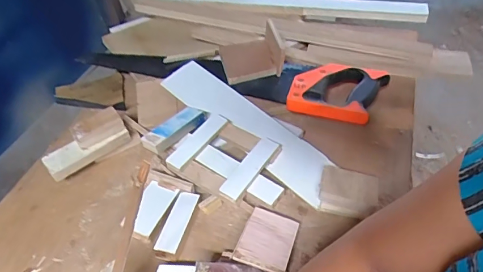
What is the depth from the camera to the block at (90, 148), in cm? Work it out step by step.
Edge pixels: (43, 164), (122, 119)
Real size parallel to the image plane ≈ 13.1 cm
Apparent size = √((122 − 43)² + (164 − 119)²) = 91 px
Focal length ≈ 410 px
Depth = focal length × real size / apparent size = 410 × 13.1 / 91 = 59.0 cm
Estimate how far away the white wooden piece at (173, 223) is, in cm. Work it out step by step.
Edge pixels: (190, 193), (163, 253)
Real size parallel to the image plane ≈ 8.3 cm
Apparent size = √((190 − 163)² + (253 − 193)²) = 66 px
Depth = focal length × real size / apparent size = 410 × 8.3 / 66 = 51.6 cm
